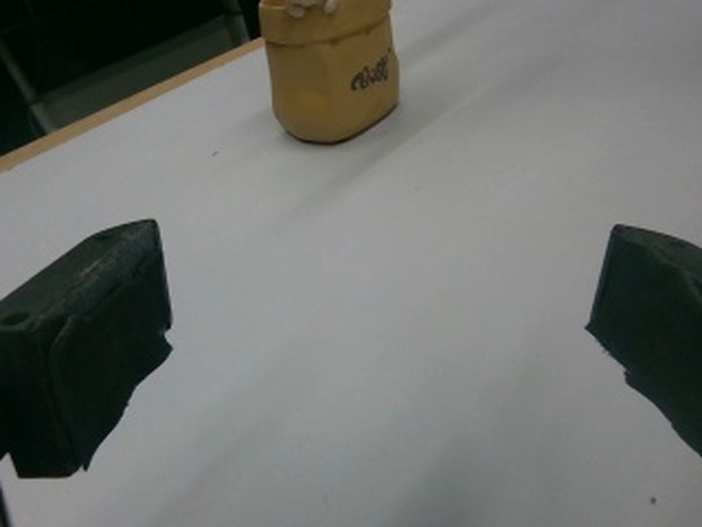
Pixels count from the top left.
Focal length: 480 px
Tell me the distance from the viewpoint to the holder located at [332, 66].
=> approx. 263 millimetres
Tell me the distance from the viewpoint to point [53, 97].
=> approx. 1458 millimetres
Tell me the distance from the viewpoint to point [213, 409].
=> approx. 167 millimetres
